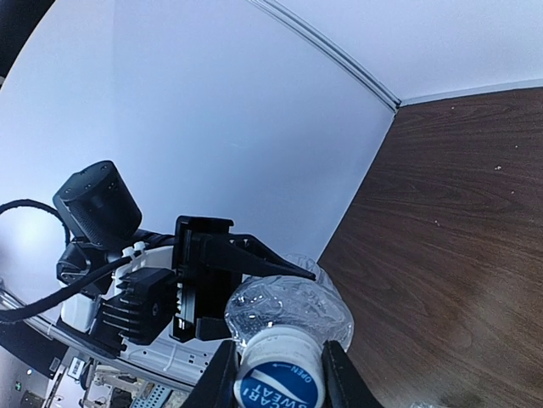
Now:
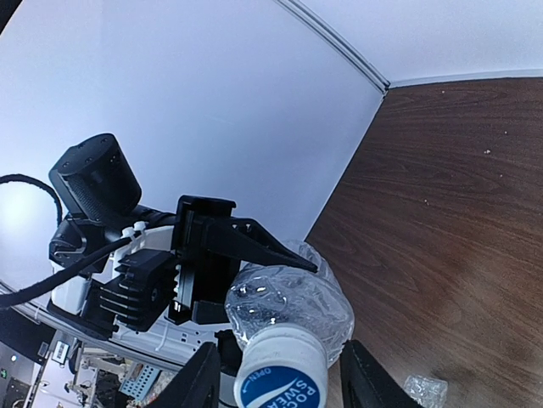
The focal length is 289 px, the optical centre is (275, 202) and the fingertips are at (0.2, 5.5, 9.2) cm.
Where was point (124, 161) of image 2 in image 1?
[123, 187]
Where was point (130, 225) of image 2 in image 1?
[130, 245]
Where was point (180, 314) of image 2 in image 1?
[184, 332]
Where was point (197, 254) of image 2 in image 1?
[197, 271]
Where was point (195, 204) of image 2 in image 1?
[192, 223]
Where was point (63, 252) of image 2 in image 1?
[69, 273]
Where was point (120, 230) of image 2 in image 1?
[120, 251]
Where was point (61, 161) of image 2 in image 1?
[64, 187]
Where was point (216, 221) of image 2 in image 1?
[213, 237]
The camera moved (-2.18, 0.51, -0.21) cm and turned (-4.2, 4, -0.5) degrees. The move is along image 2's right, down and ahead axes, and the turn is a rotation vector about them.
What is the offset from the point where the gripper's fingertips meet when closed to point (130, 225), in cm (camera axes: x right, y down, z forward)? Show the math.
Match in image 1: (130, 245)
Lens distortion: too large to triangulate
Depth: about 22.5 cm
Right of the camera: about -12.5 cm
Down from the camera: about 2.0 cm
Offset = (right, down, depth) - fingertips = (-12.5, 2.0, 22.5) - (0.2, 5.5, 9.2) = (-12.7, -3.5, 13.3) cm
Is that point where the fingertips would close? no
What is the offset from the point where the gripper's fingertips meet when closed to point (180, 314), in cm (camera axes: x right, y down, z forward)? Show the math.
Match in image 1: (184, 332)
Lens distortion: too large to triangulate
Depth: about 20.2 cm
Right of the camera: about -7.3 cm
Down from the camera: about 8.6 cm
Offset = (right, down, depth) - fingertips = (-7.3, 8.6, 20.2) - (0.2, 5.5, 9.2) = (-7.5, 3.1, 11.0) cm
Is that point where the fingertips would close? no
